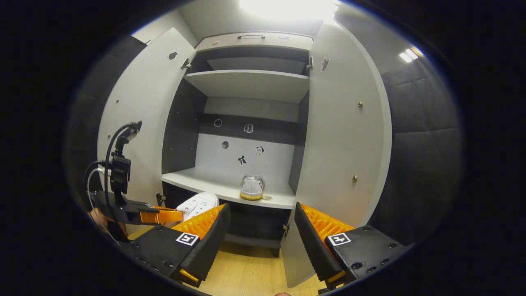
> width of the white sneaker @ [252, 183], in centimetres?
About 6.0 cm.
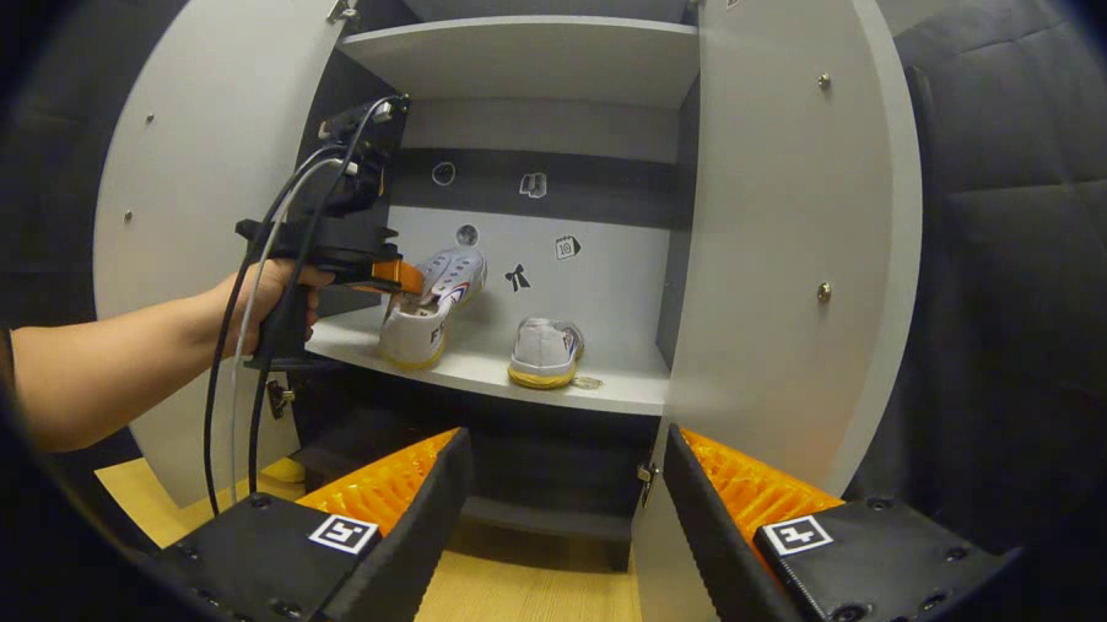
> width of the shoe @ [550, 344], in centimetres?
About 6.2 cm.
